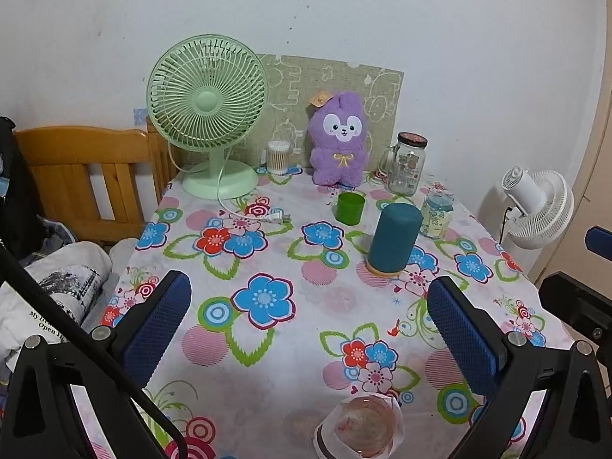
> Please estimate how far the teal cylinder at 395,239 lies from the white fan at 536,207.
0.680 meters
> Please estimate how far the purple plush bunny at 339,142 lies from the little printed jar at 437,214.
0.269 meters
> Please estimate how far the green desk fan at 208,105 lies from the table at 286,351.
0.380 meters
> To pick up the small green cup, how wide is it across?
0.056 meters
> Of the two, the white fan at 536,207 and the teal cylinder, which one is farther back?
the white fan
